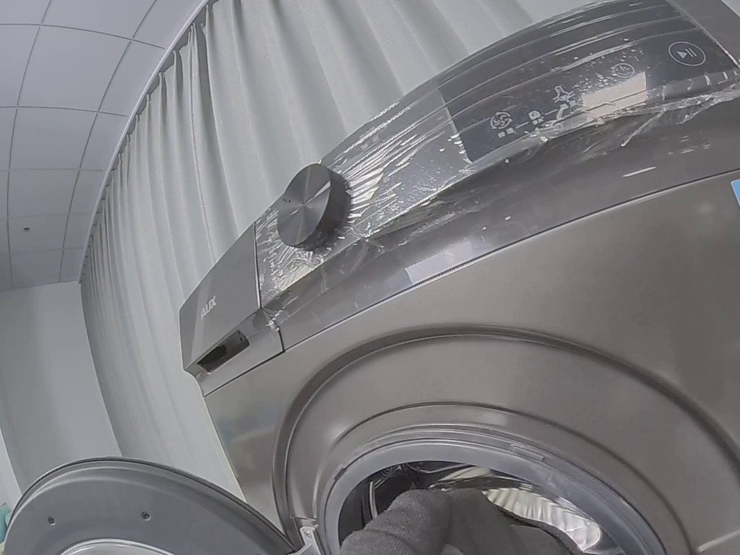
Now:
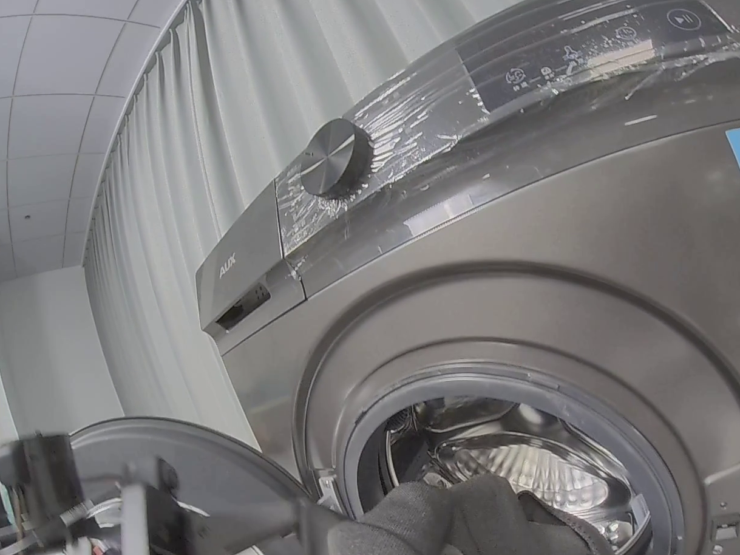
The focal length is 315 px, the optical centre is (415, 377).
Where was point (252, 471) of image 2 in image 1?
[230, 520]
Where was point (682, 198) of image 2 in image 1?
[681, 258]
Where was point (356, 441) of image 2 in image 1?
[336, 496]
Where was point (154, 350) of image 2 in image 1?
[145, 373]
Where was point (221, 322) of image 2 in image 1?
[202, 364]
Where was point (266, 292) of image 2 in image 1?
[245, 339]
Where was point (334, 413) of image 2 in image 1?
[314, 466]
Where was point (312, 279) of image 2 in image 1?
[290, 330]
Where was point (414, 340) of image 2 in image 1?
[393, 400]
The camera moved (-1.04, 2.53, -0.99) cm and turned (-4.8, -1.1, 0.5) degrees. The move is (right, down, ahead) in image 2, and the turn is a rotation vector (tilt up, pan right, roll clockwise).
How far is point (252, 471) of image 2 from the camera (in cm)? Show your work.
Match in image 1: (230, 520)
Lens distortion: too large to triangulate
Depth by eye ≈ 31.0 cm
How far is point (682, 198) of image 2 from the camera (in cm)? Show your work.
Match in image 1: (681, 258)
Lens distortion: too large to triangulate
Depth by eye ≈ 11.6 cm
